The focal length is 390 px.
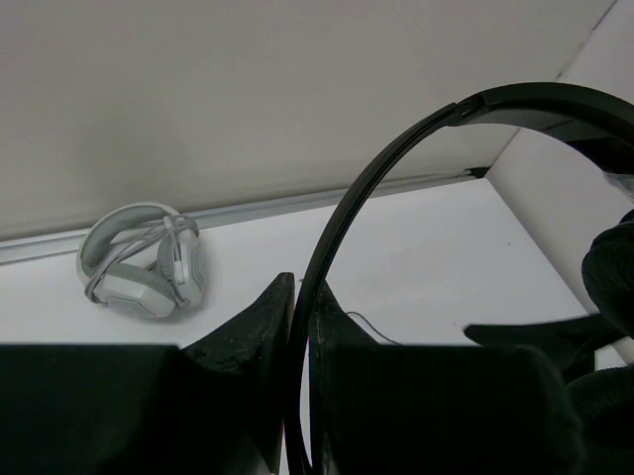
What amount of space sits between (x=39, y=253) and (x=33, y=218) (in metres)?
0.057

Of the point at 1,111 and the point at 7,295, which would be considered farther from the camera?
the point at 7,295

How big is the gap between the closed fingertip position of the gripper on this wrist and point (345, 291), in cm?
53.8

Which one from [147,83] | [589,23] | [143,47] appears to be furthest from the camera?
[589,23]

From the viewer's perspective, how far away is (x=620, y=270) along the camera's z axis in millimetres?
148

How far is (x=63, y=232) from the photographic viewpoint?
655 millimetres

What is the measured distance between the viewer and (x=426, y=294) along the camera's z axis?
2.323 feet

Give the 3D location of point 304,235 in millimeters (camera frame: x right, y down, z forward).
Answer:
(-23, -11, 730)

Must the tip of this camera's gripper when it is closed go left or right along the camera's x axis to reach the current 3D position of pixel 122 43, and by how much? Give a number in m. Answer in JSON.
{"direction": "left", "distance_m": 0.214}

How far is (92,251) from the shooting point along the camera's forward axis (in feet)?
1.956

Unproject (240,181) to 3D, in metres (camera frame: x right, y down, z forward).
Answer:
(-0.139, -0.108, 0.703)

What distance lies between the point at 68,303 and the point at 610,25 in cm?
97.1

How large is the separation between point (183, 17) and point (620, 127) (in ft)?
1.494

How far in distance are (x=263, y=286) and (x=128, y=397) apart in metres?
0.630

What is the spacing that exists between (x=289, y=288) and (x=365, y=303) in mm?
562

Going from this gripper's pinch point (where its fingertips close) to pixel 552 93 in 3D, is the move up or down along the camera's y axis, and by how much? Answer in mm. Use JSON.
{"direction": "up", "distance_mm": 59}

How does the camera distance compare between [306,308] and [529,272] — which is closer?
[306,308]

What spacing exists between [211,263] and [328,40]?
39.1 cm

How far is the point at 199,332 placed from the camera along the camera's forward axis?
1.942 ft

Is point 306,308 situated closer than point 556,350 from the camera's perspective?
Yes

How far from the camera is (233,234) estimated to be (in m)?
0.701

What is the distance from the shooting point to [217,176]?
0.674 metres

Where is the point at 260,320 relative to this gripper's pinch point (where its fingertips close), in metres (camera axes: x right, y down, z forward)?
(-0.008, 0.003, -0.053)

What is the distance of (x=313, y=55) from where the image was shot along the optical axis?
1.745 feet

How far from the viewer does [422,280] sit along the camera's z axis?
723 millimetres

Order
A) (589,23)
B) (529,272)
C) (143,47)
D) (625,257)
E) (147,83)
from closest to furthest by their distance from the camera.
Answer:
(625,257), (143,47), (147,83), (589,23), (529,272)

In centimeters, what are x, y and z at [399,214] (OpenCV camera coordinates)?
(17.1, -5.6, 80.5)
